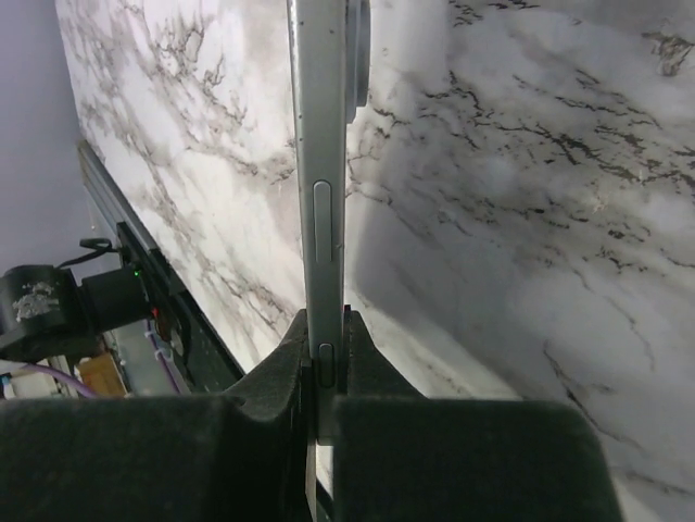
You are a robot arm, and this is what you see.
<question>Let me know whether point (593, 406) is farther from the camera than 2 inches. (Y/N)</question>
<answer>Y.</answer>
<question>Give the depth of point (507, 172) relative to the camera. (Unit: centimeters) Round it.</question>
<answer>Somewhere near 12 centimeters.</answer>
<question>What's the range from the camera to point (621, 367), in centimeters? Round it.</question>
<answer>Roughly 11 centimeters.</answer>
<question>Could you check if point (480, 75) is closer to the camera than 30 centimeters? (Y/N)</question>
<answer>Y.</answer>
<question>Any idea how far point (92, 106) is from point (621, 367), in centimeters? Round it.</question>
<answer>Straight line: 56 centimeters.</answer>
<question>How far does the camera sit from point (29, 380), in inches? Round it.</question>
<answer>84 inches or so.</answer>
